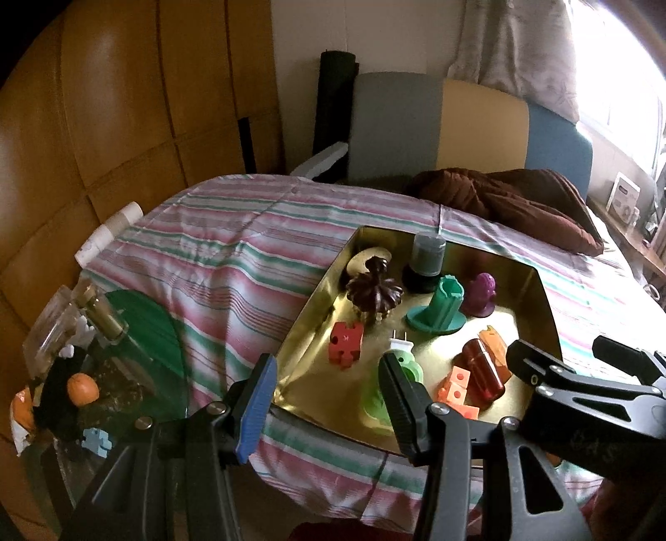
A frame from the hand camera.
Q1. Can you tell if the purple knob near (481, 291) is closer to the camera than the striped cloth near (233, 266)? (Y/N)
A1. Y

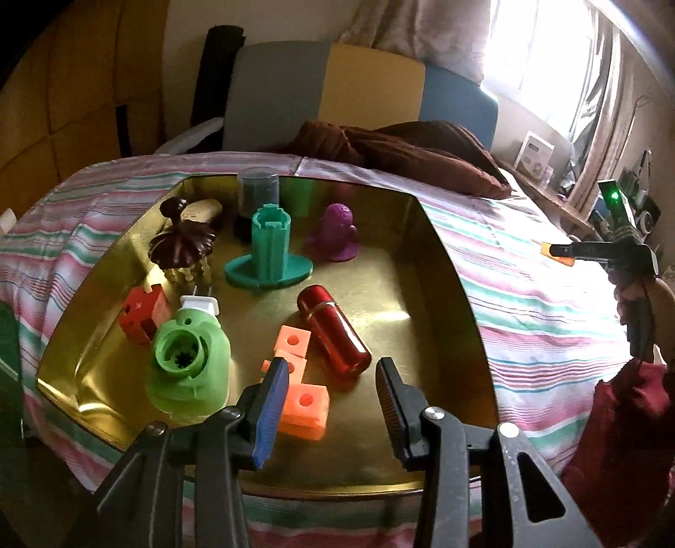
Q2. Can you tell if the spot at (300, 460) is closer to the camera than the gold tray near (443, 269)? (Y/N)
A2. Y

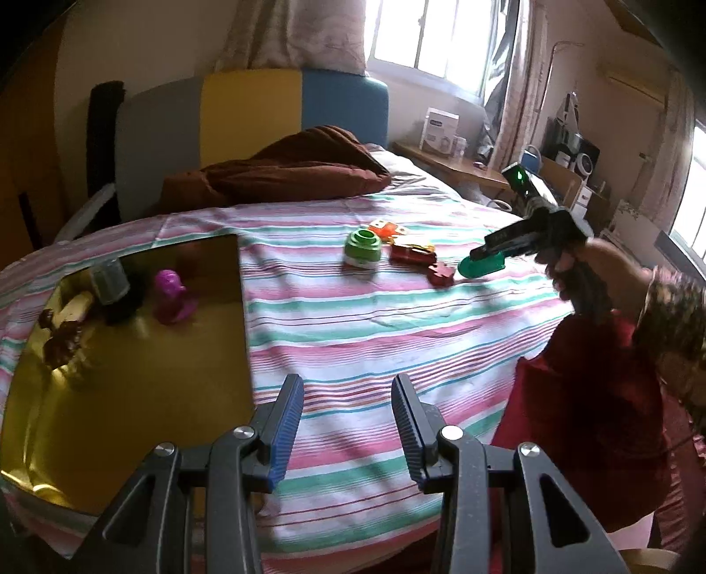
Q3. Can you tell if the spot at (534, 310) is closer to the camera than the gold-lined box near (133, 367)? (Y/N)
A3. N

